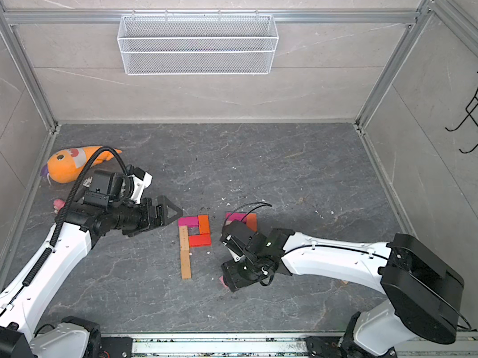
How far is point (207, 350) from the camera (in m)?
0.776
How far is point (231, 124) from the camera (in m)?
1.228
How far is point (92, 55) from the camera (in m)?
1.045
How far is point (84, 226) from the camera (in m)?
0.550
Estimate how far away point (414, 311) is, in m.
0.441
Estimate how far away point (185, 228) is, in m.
0.946
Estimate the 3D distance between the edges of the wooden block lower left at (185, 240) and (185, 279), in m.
0.101
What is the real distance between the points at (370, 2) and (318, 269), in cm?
77.4
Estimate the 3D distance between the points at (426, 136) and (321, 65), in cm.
37.7
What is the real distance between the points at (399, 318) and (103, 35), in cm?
98.1
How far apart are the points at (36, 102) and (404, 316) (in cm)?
117.1
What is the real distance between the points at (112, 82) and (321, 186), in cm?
78.4
